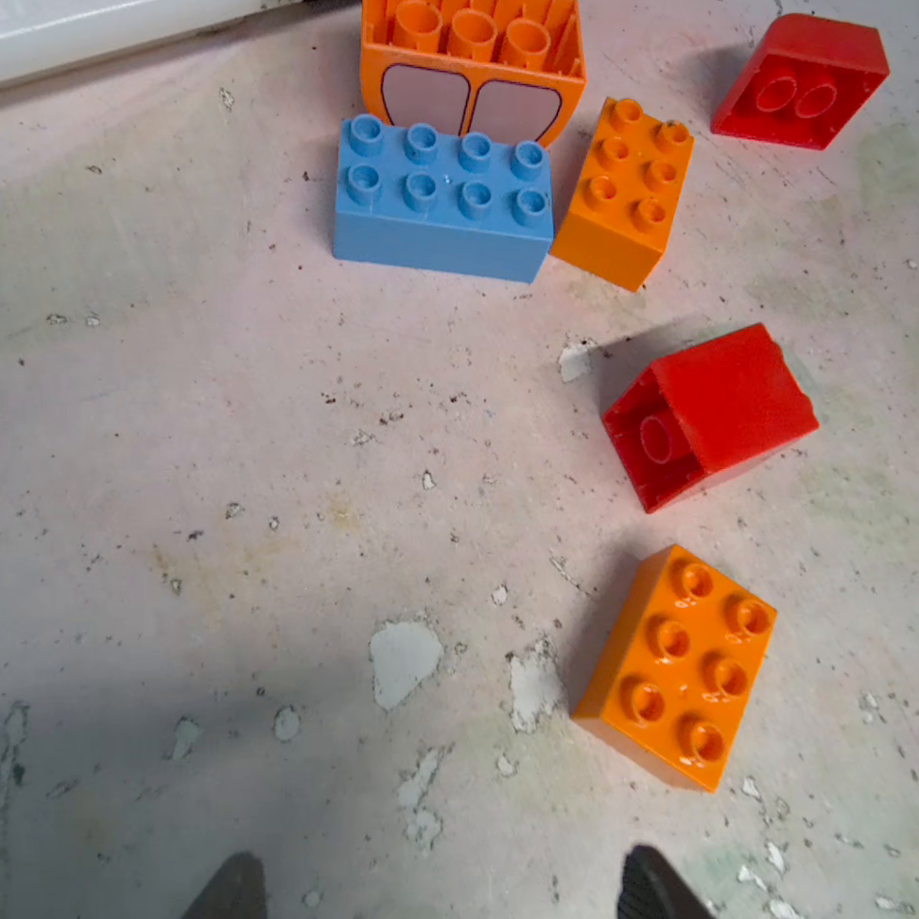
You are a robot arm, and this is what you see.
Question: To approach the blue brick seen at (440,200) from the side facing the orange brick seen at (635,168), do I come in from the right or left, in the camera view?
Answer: right

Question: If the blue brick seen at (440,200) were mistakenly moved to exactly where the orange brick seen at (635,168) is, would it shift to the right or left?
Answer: right

